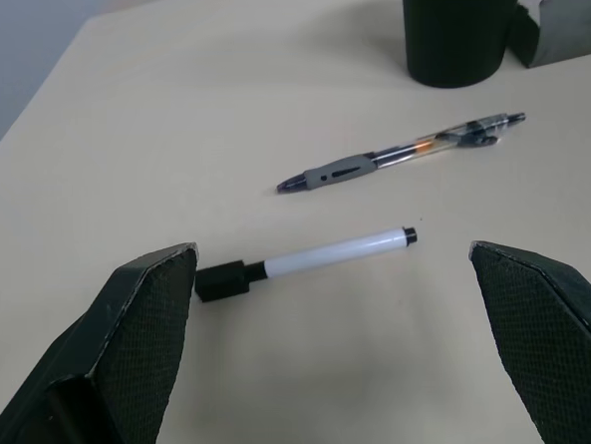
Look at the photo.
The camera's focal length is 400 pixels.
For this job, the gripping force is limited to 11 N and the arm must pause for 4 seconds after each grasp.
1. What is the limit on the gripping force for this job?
11 N
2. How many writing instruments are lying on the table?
Two
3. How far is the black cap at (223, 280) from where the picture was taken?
Approx. 6.9 inches
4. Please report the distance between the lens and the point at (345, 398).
Approx. 5.1 inches
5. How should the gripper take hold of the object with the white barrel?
Gently, around its middle.
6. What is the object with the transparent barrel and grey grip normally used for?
It is normally used for writing in ink on paper.
